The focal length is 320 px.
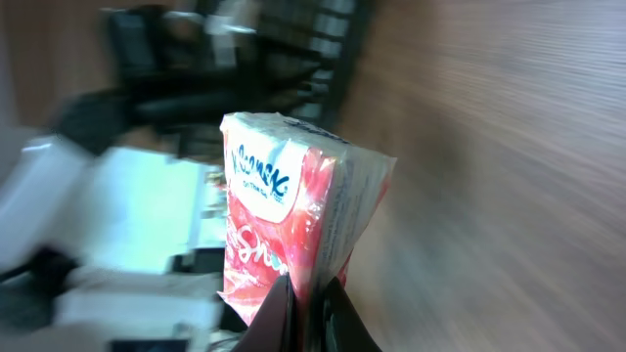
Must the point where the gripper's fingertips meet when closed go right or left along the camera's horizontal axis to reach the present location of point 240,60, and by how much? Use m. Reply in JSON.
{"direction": "left", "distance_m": 0.071}

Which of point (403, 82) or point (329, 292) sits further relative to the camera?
point (403, 82)

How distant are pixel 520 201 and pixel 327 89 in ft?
1.31

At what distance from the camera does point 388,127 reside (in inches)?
16.21

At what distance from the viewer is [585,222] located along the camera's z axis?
186 mm

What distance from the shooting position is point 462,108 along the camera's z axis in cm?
29.5

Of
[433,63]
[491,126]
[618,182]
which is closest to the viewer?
[618,182]

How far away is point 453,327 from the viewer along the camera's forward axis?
26.4 centimetres

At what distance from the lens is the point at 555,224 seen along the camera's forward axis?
201 mm

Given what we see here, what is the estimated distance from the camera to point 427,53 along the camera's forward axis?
1.173 feet

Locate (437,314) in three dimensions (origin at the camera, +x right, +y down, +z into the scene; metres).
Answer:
(0.114, 0.125, 0.282)

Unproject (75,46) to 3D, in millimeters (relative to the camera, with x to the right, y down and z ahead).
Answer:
(-592, -326, 794)

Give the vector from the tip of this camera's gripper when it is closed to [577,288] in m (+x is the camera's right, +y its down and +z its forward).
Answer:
(0.157, 0.032, 0.089)

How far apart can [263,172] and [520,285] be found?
21.5 cm

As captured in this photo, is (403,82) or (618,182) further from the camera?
(403,82)

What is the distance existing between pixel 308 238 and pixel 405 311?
0.957ft

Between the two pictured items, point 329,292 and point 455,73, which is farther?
point 455,73

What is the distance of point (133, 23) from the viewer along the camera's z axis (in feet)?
0.99

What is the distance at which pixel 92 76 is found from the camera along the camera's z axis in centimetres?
82.4

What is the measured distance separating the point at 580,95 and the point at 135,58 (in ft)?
1.21

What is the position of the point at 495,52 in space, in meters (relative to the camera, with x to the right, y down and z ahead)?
(0.158, -0.105, 0.269)

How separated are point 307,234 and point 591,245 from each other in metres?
0.19

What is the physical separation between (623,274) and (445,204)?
137 mm

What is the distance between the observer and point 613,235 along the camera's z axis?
0.17 metres

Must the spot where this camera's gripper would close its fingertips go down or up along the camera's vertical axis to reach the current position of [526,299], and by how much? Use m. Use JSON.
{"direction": "down", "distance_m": 0.049}

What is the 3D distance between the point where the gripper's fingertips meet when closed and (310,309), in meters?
0.01

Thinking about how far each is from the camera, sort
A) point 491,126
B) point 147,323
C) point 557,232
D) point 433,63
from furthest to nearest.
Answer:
point 147,323 > point 433,63 > point 491,126 > point 557,232
